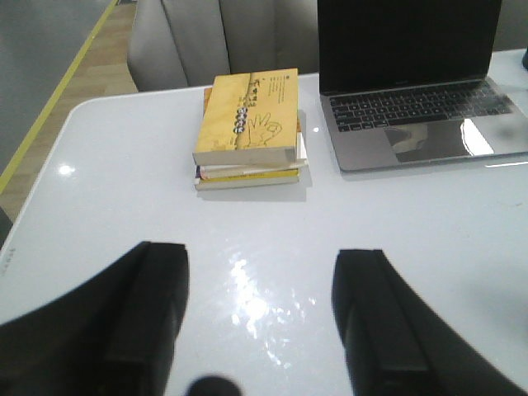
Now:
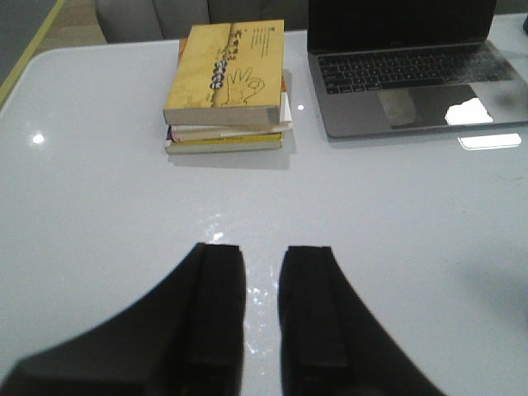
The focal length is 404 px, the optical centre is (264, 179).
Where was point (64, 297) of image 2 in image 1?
hidden
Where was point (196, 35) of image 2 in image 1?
[219, 84]
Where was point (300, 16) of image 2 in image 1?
[312, 60]
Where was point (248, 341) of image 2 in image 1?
[275, 353]
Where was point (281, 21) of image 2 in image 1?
[295, 70]
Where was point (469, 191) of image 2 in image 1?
[473, 218]
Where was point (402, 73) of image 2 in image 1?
[407, 111]
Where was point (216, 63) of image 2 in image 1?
[238, 110]
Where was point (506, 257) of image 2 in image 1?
[507, 278]
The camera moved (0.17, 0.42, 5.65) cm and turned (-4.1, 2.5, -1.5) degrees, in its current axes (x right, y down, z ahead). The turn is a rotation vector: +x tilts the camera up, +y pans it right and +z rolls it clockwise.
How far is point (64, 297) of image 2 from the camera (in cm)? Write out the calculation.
Match in image 1: hidden, so can't triangulate
Depth by eye ≈ 40.2 cm
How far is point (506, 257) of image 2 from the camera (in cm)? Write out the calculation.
Match in image 1: (507, 278)
Lens distortion: small
With the camera's turn undone = (507, 278) rotated by (4.1, -2.5, 1.5) degrees = (478, 252)
Parallax in x = 478 - 506 = -28 px
Pixels from centre = 478 - 264 = 214 px
Depth = (focal length · move right - pixels from centre · move ahead) / parallax = (404 · 0.17 - 214 · 5.65) / (-28) = (68.68 - 1209.1) / (-28) = -1140.42 / (-28) = 40.7 cm
